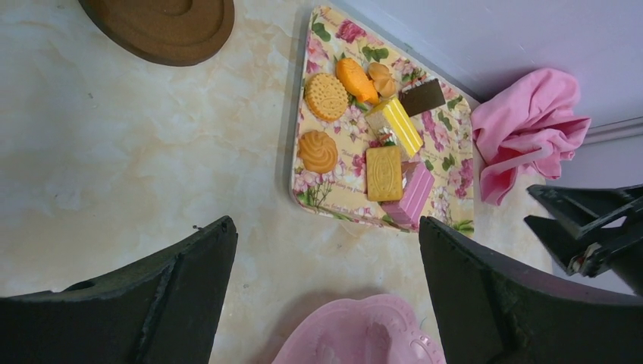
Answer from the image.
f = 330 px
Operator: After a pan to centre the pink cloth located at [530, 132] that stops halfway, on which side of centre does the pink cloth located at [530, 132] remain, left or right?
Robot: right
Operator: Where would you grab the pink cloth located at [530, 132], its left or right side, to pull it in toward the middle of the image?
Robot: left
